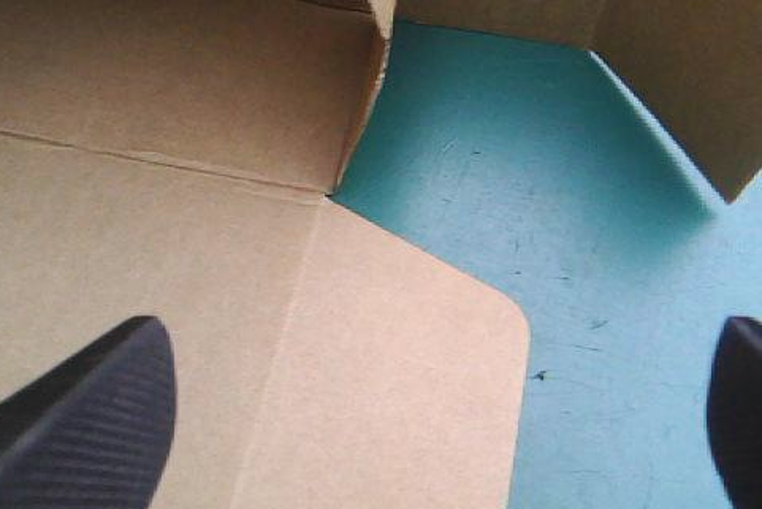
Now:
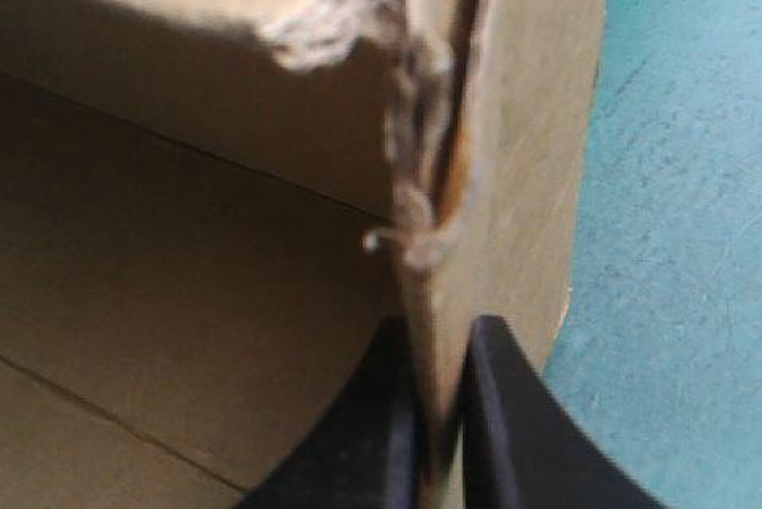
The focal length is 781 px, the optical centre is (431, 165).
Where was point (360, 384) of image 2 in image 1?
on the gripper
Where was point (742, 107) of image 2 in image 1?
out of view
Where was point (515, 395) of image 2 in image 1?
on the gripper
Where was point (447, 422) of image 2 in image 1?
on the gripper
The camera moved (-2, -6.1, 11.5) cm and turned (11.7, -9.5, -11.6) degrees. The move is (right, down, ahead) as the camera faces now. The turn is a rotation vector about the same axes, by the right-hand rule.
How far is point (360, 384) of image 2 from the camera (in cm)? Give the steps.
In image 1: it moves with the camera, so can't triangulate
Depth by eye ≈ 9.6 cm
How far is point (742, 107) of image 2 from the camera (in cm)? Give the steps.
In image 1: out of view, so can't triangulate
Depth by eye ≈ 34.5 cm
